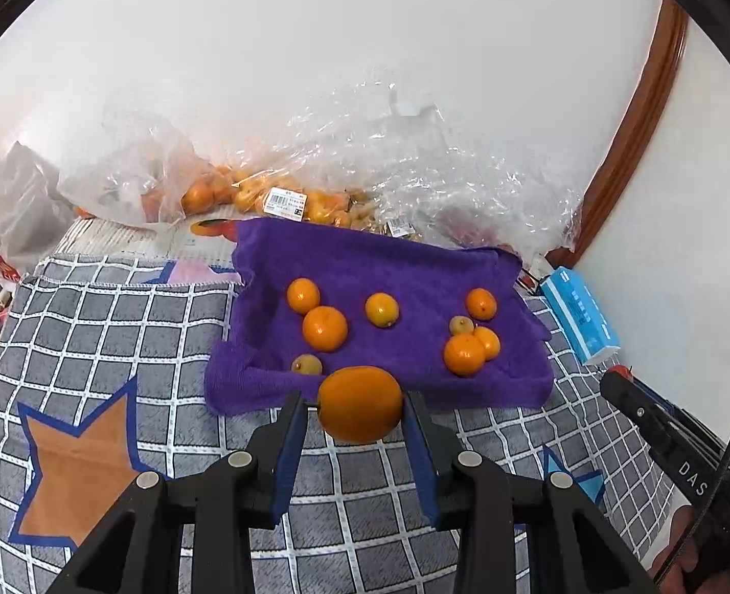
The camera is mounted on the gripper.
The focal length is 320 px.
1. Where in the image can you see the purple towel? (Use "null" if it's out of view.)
<410, 265>
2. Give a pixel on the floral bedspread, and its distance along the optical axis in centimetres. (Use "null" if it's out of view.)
null
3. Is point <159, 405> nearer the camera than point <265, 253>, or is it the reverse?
Closer: point <159, 405>
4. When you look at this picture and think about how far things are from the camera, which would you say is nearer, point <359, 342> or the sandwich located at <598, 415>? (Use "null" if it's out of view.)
null
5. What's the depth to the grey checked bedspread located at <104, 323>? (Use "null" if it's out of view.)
Depth: 22.0 centimeters.
